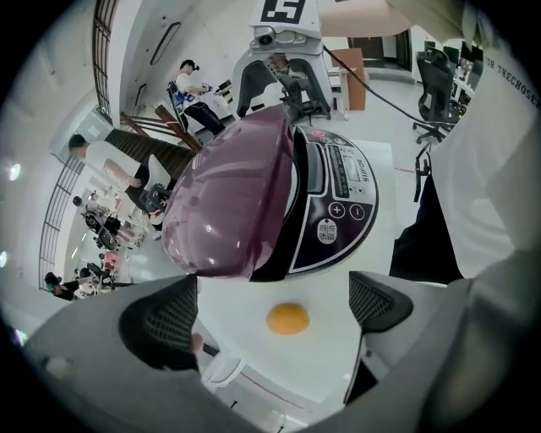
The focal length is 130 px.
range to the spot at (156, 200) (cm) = 78.6
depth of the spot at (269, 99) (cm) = 174.6
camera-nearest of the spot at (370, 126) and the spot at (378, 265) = spot at (378, 265)
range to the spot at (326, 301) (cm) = 23.4
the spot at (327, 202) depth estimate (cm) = 11.1
